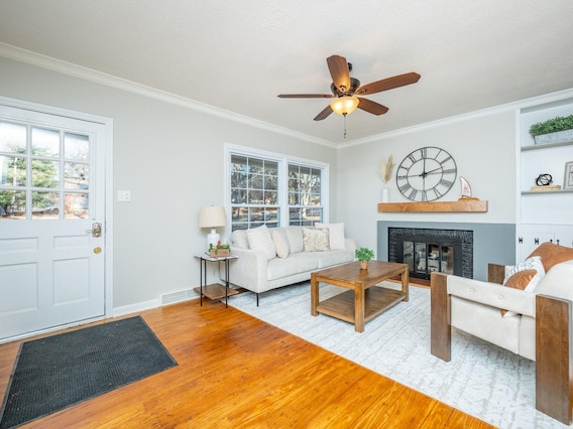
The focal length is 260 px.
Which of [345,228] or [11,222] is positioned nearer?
[11,222]

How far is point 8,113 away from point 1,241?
1.16 meters

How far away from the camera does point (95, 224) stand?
2803 millimetres

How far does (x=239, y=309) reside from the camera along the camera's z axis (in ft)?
10.3

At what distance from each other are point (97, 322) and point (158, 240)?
3.42 feet

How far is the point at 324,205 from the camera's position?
5.51 meters

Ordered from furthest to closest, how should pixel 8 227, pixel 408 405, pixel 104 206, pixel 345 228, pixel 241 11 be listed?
pixel 345 228, pixel 104 206, pixel 8 227, pixel 241 11, pixel 408 405

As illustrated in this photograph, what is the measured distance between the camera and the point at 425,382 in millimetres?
1790

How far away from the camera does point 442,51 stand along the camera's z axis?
96.1 inches

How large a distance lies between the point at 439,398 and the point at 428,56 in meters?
2.79

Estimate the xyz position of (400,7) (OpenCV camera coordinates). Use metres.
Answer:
(0.82, -1.48, 1.91)

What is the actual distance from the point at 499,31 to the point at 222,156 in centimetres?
321

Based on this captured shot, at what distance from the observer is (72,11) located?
191 cm

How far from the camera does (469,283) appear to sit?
6.06 feet

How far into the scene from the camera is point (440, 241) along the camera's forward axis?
4.31 meters

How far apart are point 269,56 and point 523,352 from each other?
9.67ft

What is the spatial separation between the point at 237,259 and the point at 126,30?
2556mm

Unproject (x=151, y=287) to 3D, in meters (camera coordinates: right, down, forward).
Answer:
(-1.63, 0.89, 3.15)

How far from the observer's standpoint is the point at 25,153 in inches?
96.0

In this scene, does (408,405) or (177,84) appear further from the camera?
(177,84)

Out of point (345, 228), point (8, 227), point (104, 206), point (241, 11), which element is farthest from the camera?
point (345, 228)

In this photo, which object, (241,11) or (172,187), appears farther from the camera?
(172,187)

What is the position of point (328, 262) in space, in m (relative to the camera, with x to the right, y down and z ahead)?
(0.64, 0.74, 4.06)
